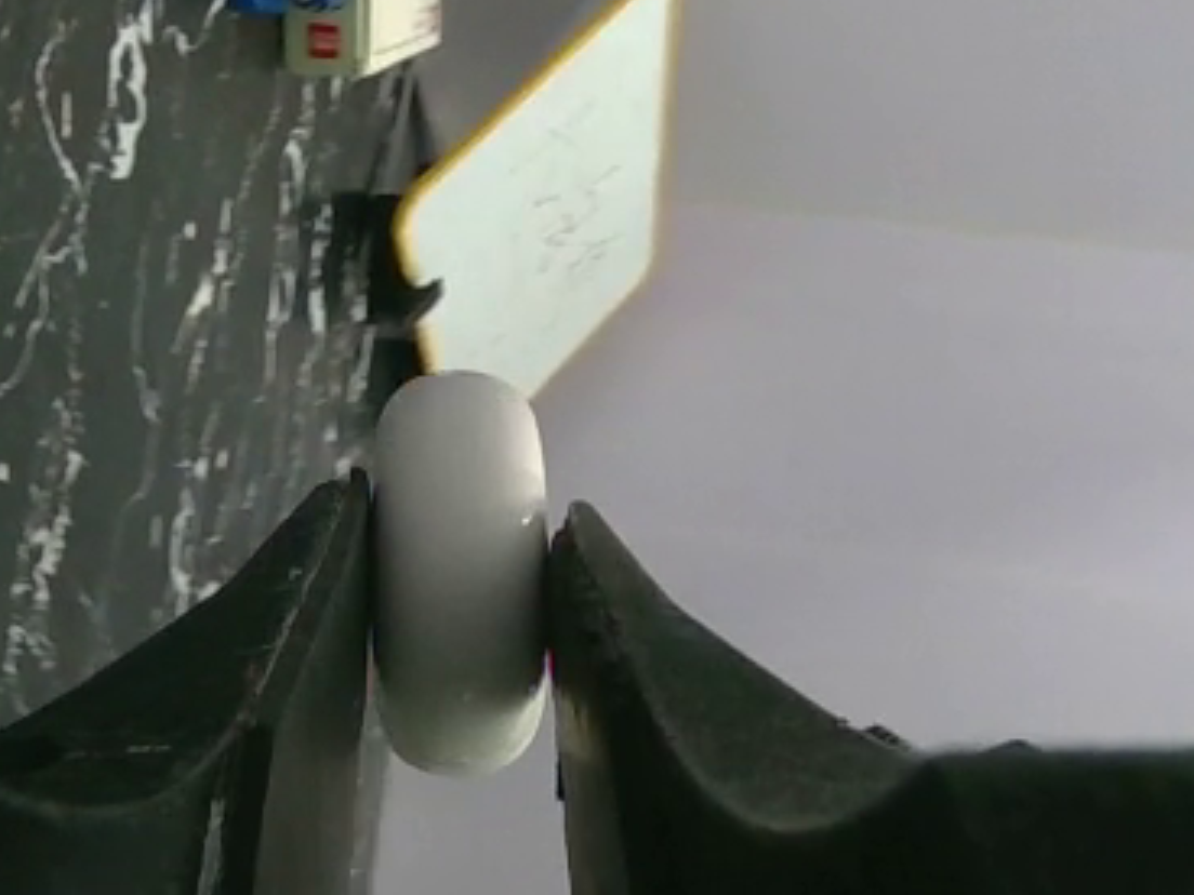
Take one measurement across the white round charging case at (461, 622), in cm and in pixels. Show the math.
Real size ≈ 4.6 cm
Opposite edges: (457, 371), (464, 773)
Size in pixels = sqrt((464 - 457)^2 + (773 - 371)^2) = 402 px
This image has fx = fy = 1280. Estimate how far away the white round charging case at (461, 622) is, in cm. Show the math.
Distance from the camera = focal length * real size / size in pixels = 1280 * 4.6 / 402 = 14.6 cm
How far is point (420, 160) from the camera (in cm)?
75.2
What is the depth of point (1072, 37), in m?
0.66
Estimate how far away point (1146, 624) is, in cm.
81.7
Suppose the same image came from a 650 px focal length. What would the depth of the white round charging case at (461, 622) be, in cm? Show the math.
Distance from the camera = focal length * real size / size in pixels = 650 * 4.6 / 402 = 7.4 cm
